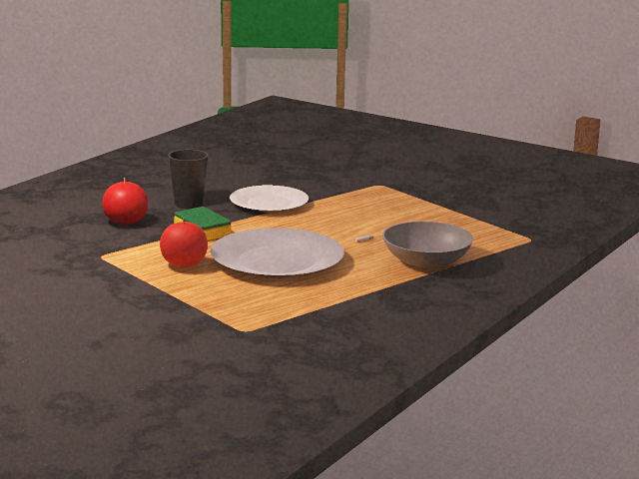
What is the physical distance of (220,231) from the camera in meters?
2.43

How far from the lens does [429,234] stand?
2411mm

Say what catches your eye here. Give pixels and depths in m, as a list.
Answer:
- bowl [427,239]: 2.407 m

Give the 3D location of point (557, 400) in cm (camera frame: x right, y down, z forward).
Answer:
(63.4, 42.9, 372.9)

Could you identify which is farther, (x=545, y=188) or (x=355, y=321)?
(x=545, y=188)

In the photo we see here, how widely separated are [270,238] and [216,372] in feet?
1.69

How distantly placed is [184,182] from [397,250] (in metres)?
0.47

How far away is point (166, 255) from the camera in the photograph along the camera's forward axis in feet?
7.49

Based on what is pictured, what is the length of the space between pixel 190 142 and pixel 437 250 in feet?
2.63

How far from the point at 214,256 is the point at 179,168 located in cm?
30.7

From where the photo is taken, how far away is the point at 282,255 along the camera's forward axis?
92.72 inches

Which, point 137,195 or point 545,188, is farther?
point 545,188

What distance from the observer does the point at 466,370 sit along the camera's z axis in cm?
389.1

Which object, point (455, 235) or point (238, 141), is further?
point (238, 141)

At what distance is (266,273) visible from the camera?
2240 millimetres

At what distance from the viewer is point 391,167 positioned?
9.369 ft

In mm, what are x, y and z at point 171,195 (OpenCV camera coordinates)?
(-281, -84, 2658)

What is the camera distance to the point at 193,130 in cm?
308.1
